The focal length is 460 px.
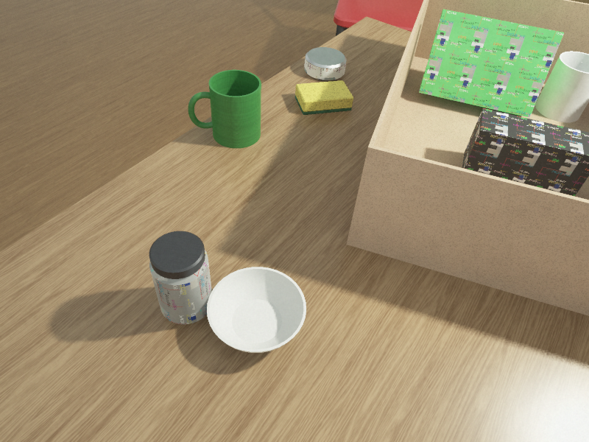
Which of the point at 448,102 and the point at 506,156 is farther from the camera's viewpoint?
the point at 448,102

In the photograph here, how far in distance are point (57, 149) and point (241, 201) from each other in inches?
52.68

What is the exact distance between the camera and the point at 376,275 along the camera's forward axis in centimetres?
61.3

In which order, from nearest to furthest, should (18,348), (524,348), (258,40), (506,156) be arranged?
(18,348) → (524,348) → (506,156) → (258,40)

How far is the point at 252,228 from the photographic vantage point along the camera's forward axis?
65.6cm

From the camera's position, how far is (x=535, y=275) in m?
0.574

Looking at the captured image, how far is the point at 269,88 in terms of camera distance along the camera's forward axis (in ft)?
2.996

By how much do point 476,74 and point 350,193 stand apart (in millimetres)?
359

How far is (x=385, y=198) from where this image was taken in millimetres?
567

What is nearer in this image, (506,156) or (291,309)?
(291,309)

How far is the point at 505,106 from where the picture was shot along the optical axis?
0.857 metres

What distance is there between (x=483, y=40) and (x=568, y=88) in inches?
7.21

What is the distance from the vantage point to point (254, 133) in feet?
2.541

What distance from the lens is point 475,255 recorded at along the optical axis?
22.96 inches

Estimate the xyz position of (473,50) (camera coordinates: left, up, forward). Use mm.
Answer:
(-323, 308, 836)

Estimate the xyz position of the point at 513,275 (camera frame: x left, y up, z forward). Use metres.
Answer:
(-0.277, -0.068, 0.585)

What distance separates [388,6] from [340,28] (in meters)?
0.225
